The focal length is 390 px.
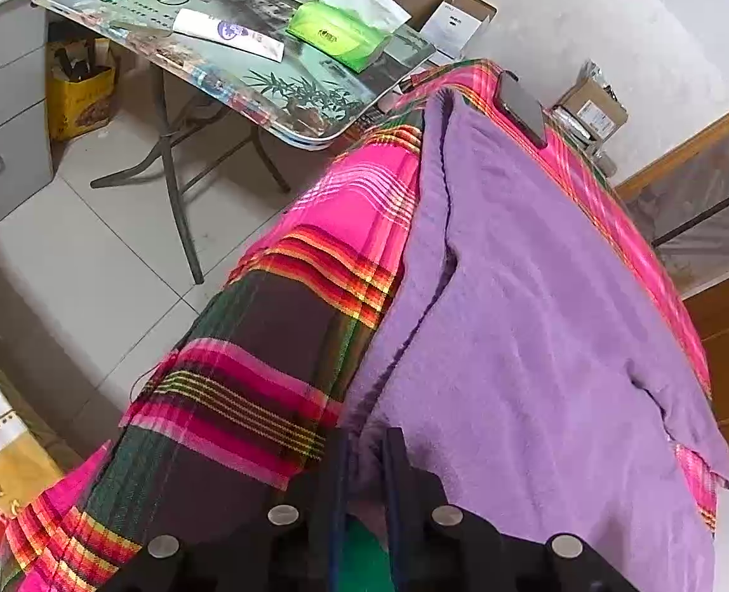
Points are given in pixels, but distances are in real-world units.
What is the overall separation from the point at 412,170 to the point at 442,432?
154 millimetres

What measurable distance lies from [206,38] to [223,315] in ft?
1.410

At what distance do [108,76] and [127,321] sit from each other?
0.631 m

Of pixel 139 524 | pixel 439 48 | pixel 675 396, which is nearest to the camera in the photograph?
pixel 139 524

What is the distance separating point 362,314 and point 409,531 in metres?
0.103

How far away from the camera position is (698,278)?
1.468 metres

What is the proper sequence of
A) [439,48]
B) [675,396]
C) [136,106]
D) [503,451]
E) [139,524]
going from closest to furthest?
1. [139,524]
2. [503,451]
3. [675,396]
4. [136,106]
5. [439,48]

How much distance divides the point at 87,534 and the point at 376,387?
119mm

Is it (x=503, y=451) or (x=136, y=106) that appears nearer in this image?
(x=503, y=451)

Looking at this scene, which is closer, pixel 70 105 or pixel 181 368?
pixel 181 368

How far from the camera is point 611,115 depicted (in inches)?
39.89

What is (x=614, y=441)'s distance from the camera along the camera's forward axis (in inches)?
8.65

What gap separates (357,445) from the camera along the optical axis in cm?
13.0

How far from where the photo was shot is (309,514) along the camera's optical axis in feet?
0.253

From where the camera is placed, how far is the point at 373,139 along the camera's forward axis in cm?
24.5

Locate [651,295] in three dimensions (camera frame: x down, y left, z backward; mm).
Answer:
(-13, -408, -446)

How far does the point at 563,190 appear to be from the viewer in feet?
1.209

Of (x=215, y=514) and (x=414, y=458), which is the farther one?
(x=414, y=458)

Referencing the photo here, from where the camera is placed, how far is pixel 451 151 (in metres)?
0.241

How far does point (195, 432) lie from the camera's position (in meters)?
0.113

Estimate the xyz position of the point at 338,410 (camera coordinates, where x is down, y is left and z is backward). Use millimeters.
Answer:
(43, 10, -142)

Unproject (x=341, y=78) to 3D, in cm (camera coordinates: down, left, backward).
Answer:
(-30.1, 3.1, -47.8)

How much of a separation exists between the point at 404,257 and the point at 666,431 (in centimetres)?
34.9
